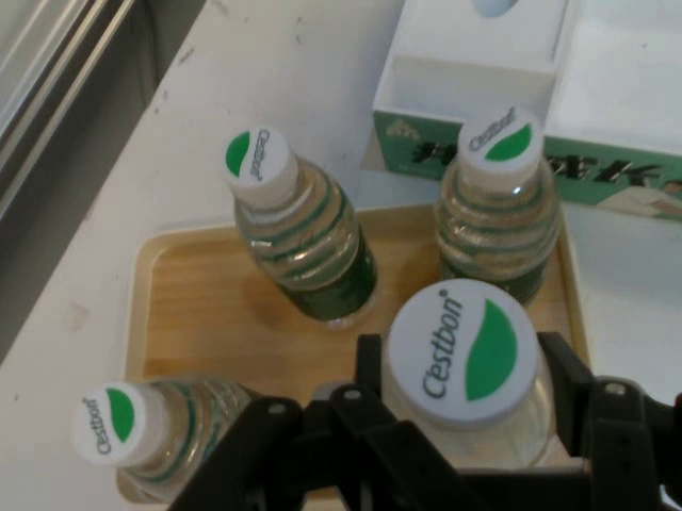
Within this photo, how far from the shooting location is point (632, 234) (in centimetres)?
42.1

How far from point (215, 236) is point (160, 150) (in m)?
0.103

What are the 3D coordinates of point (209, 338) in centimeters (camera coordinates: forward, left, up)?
(45.8, 9.4, -5.9)

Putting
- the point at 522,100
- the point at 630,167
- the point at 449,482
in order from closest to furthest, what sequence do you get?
the point at 449,482
the point at 630,167
the point at 522,100

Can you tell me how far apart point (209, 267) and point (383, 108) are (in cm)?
17.8

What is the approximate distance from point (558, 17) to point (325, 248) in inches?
8.42

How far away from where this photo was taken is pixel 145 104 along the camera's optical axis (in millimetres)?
876

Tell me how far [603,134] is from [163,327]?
33.8 centimetres

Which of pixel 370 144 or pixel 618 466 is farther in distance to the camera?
pixel 370 144

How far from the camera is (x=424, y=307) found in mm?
165

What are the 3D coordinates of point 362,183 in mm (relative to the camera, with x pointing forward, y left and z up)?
(478, -16, 53)

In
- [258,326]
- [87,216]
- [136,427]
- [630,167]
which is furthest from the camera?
[87,216]

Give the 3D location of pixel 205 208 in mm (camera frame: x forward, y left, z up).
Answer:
(501, 106, 36)

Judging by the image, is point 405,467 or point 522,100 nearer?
point 405,467

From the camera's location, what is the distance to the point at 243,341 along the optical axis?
1.482 feet

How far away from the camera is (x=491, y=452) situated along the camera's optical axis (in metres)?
0.154

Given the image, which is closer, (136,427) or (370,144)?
(136,427)

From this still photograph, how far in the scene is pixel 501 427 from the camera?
0.151 metres

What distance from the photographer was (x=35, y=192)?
0.693 metres

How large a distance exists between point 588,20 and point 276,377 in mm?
344

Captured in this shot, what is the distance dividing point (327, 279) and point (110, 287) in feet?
0.737

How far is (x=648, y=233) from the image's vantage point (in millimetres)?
419

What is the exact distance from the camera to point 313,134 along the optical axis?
0.504 meters
